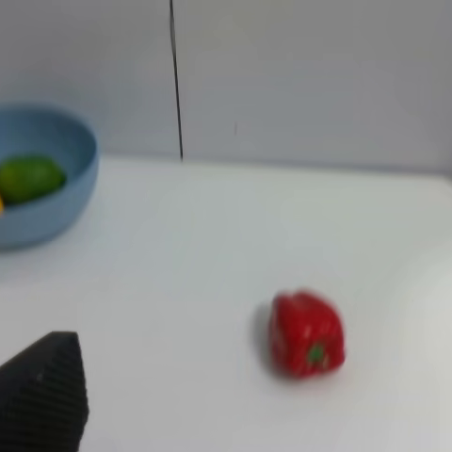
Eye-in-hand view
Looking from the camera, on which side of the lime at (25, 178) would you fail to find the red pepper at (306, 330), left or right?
Left.
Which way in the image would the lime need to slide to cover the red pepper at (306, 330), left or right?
Right.
